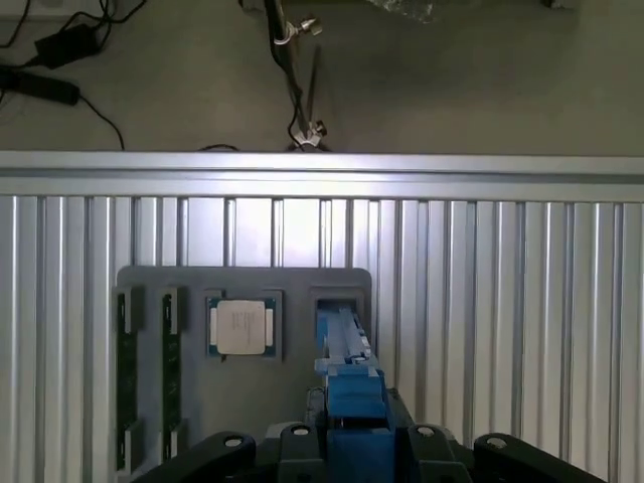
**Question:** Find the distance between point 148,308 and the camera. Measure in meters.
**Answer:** 0.316 meters.

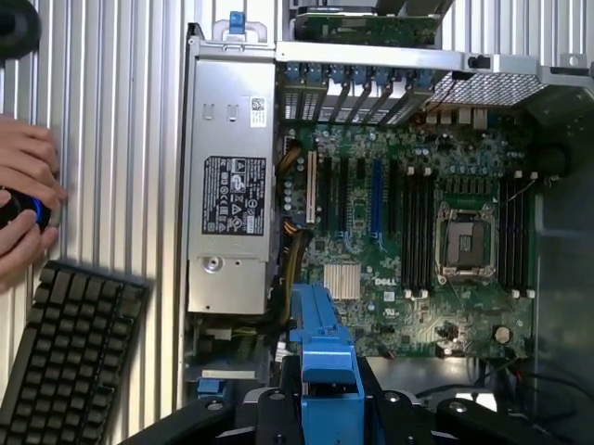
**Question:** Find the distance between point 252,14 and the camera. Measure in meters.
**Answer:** 0.468 meters.

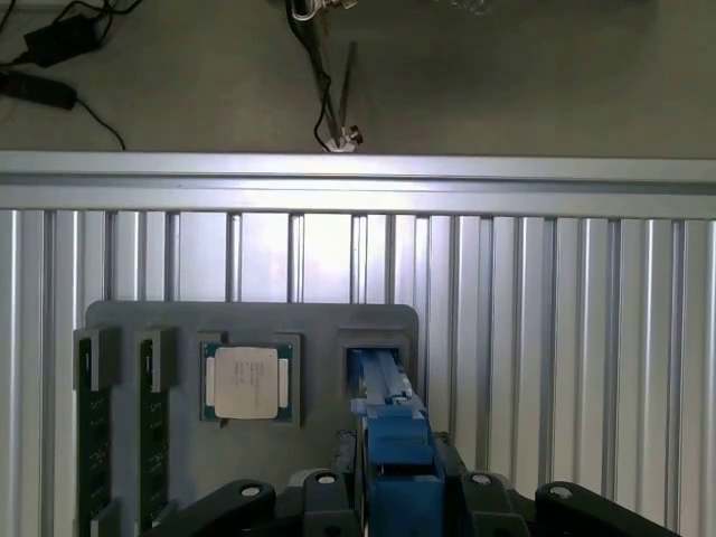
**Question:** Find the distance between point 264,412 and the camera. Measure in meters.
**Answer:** 0.255 meters.

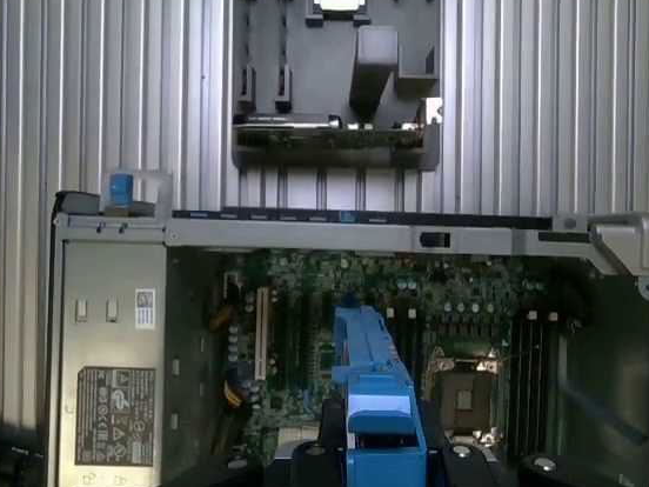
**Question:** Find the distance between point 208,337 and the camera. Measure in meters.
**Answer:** 0.401 meters.

